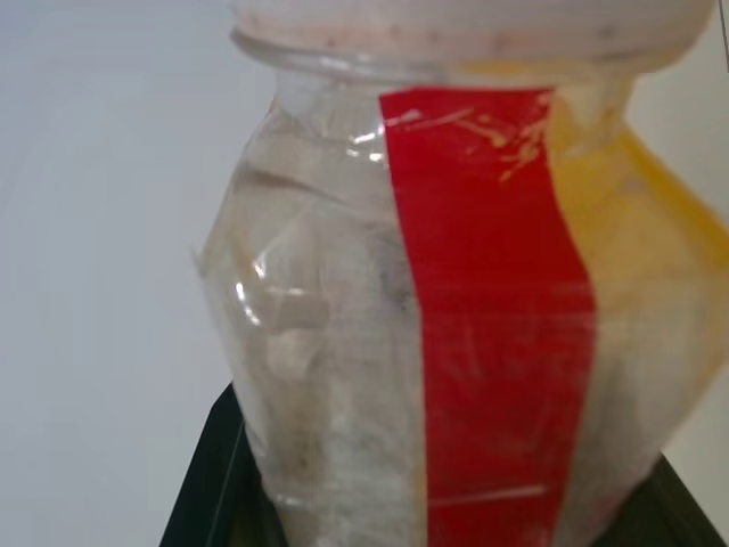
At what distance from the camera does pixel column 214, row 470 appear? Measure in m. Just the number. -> 0.06
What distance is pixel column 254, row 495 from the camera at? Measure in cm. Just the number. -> 6
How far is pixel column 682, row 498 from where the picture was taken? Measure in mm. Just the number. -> 66
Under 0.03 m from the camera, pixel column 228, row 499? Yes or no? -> No
